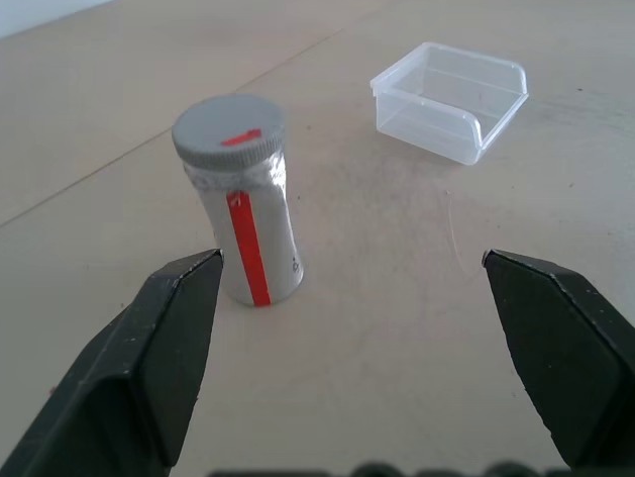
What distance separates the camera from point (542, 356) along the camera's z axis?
78 mm

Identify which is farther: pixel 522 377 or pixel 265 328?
pixel 265 328

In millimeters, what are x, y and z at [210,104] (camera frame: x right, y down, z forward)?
(-48, -60, 178)

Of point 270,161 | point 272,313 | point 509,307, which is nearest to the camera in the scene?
point 509,307

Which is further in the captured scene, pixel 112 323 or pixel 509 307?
pixel 509 307

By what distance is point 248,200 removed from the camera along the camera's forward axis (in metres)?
0.18

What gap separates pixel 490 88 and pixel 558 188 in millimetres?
114

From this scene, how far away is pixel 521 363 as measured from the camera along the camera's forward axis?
85mm

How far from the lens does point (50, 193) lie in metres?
0.31

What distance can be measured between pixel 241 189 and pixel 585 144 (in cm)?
29.7

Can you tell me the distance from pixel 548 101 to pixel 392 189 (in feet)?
0.65

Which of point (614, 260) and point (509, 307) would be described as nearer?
point (509, 307)

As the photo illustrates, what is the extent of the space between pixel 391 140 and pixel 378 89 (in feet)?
0.14

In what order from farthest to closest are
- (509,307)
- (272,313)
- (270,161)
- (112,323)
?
(272,313) > (270,161) > (509,307) > (112,323)

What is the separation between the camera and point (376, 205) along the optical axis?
0.28 metres

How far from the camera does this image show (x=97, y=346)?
0.204ft

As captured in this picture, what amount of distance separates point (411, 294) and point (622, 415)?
173mm

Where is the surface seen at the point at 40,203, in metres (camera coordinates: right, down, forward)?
(-0.213, -0.027, 0.303)

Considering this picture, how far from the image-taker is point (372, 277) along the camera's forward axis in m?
0.24

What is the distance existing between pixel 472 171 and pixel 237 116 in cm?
20.4

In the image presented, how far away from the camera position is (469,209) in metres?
0.28

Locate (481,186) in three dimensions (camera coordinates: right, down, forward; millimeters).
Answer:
(121, -39, 293)

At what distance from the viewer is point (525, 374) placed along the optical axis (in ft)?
0.28
